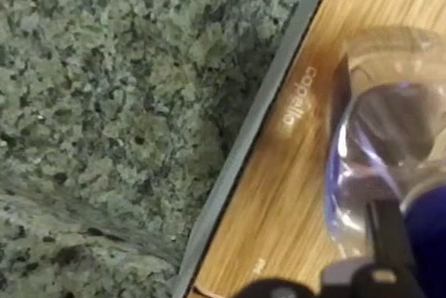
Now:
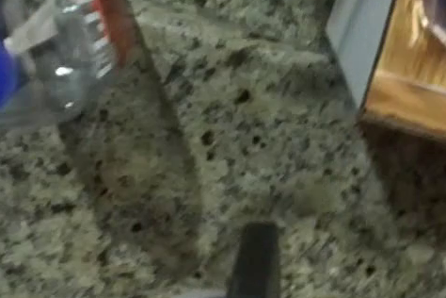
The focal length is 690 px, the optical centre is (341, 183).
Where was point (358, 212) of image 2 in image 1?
out of view
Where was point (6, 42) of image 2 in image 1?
out of view
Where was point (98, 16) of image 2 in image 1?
out of view
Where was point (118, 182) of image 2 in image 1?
out of view
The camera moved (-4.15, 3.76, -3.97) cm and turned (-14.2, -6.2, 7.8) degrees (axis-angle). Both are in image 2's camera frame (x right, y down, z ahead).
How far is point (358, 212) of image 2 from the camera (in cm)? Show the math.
Same point in image 1: out of view, so can't triangulate
Depth ≈ 45.7 cm
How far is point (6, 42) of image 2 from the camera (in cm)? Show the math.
Same point in image 1: out of view, so can't triangulate
Depth ≈ 25.6 cm
